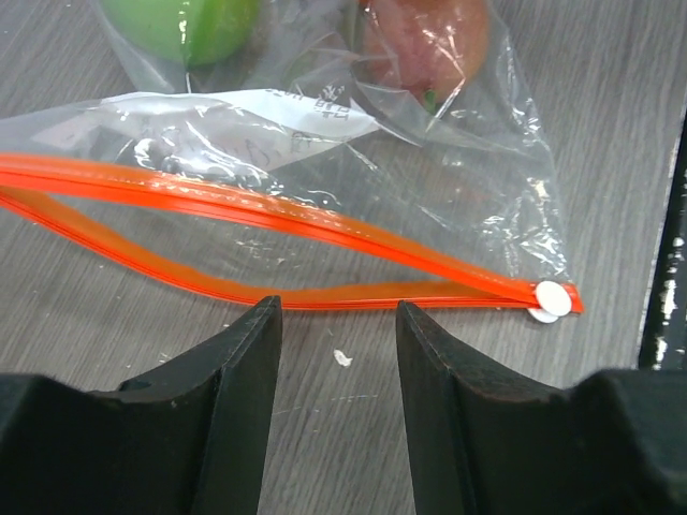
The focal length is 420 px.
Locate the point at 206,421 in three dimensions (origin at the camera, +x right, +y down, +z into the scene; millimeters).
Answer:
(-22, 27, 69)

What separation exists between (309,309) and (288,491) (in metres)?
0.076

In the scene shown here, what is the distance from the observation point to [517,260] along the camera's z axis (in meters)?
0.191

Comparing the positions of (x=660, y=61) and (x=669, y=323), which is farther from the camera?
(x=660, y=61)

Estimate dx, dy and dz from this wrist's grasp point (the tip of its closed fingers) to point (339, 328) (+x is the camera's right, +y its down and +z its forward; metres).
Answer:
(0.000, 0.015, 0.043)

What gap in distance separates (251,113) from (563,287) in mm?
145

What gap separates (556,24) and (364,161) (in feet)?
0.440

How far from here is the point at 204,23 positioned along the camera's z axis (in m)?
0.203

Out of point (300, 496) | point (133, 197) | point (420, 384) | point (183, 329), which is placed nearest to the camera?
point (420, 384)

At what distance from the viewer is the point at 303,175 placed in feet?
0.707

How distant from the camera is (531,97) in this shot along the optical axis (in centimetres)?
21.7

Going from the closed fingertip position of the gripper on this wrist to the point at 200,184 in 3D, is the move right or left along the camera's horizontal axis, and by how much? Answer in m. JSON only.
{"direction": "left", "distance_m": 0.041}

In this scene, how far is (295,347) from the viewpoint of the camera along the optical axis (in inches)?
7.55

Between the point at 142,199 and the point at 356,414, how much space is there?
4.73 inches

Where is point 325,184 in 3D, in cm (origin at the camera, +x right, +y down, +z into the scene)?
(-0.9, -3.8, 21.4)

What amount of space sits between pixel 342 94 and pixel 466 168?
75mm

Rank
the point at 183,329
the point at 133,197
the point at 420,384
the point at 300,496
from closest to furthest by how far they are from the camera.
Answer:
1. the point at 420,384
2. the point at 133,197
3. the point at 300,496
4. the point at 183,329

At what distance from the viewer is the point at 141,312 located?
0.207 m

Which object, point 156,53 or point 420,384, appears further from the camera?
point 156,53

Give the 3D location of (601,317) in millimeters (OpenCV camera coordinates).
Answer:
(111, 25, 179)

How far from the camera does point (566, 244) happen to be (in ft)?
0.626

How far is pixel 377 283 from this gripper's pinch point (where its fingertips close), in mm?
50

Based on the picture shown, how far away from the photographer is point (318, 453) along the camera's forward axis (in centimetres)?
17.7

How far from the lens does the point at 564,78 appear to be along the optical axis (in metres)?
0.218

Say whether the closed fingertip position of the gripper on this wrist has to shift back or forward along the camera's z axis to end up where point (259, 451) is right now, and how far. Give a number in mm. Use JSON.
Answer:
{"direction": "back", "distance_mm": 38}

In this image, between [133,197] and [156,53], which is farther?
[156,53]

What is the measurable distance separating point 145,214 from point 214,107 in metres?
0.111
